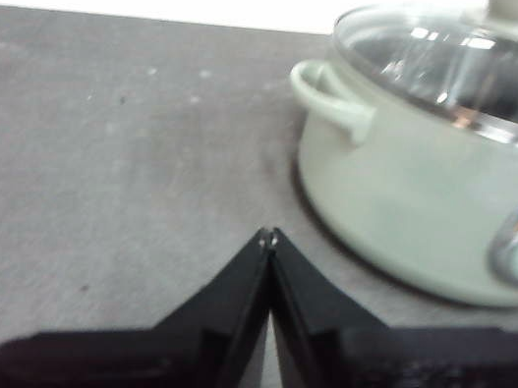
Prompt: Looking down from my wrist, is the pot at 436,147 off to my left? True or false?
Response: false

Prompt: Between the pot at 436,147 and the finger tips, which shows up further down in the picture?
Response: the finger tips

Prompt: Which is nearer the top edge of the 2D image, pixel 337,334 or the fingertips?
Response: the fingertips

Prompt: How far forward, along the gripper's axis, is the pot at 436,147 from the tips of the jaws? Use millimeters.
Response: 119 mm

